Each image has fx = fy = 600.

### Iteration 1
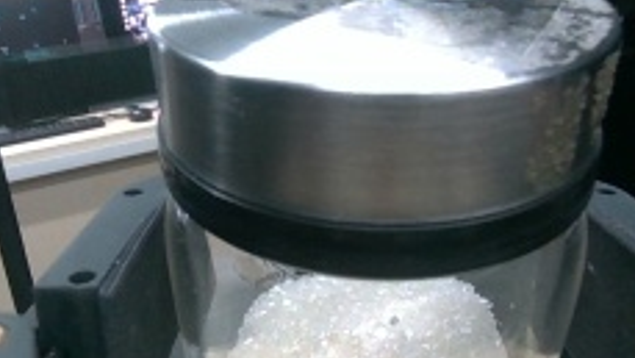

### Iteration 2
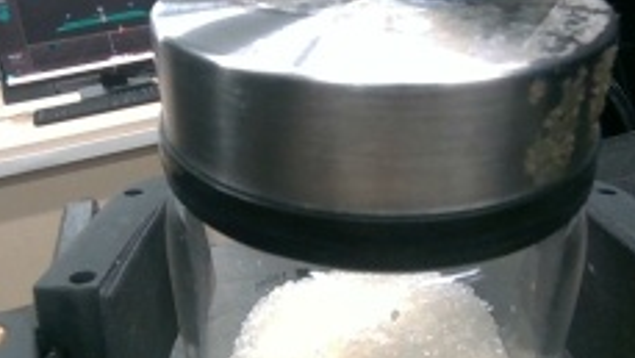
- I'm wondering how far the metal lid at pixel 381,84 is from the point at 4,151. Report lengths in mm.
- approximately 1418 millimeters
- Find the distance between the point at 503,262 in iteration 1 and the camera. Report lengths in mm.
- approximately 69 millimeters
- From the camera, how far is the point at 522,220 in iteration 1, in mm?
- approximately 67 millimeters
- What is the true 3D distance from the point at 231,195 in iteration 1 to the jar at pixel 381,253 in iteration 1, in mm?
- approximately 18 millimeters
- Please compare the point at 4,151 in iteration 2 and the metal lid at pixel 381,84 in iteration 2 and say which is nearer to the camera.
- the metal lid at pixel 381,84 in iteration 2
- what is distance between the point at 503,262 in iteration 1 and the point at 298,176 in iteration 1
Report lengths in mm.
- approximately 26 millimeters
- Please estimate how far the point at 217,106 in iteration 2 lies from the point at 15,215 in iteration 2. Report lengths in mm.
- approximately 1405 millimeters
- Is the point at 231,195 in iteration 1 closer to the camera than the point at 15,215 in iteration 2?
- yes
